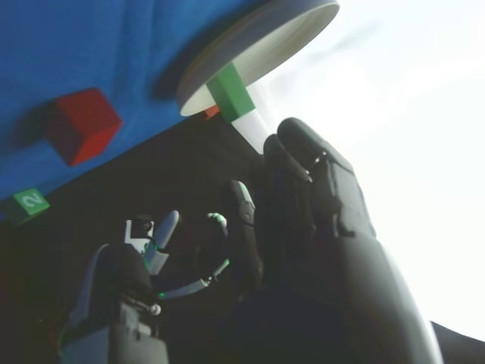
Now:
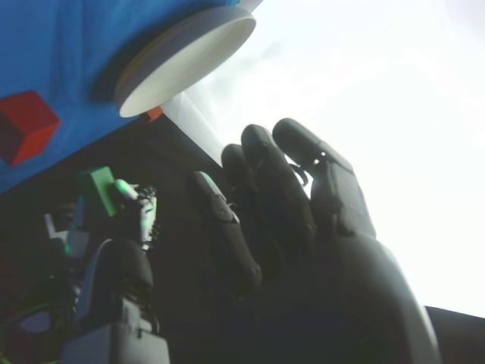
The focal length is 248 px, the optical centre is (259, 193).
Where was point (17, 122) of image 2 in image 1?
[78, 123]
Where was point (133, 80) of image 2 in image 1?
[199, 78]
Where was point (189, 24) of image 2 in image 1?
[266, 13]
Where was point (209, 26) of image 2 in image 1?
[289, 15]
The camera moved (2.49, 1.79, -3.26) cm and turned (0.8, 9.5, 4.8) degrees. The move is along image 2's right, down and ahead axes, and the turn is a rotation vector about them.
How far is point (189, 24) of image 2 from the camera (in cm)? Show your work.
In image 1: (266, 13)
Lens distortion: small
Without the rotation = (266, 13) rotated by (-0.8, -9.5, -4.8) degrees = (210, 18)
Parallax in x = 210 − 189 = 21 px
Pixels from centre = 210 − 259 = -49 px
Depth = (focal length × move right − pixels from centre × move ahead) ÷ parallax = (248 × 2.49 − (-49) × (-3.26)) ÷ 21 = (617.52 − 159.74) ÷ 21 = 457.78 ÷ 21 = 21.8 cm
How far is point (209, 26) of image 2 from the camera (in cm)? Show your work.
In image 1: (289, 15)
Lens distortion: small
Without the rotation = (289, 15) rotated by (-0.8, -9.5, -4.8) degrees = (233, 20)
Parallax in x = 233 − 209 = 24 px
Pixels from centre = 233 − 259 = -26 px
Depth = (focal length × move right − pixels from centre × move ahead) ÷ parallax = (248 × 2.49 − (-26) × (-3.26)) ÷ 24 = (617.52 − 84.76) ÷ 24 = 532.76 ÷ 24 = 22.2 cm
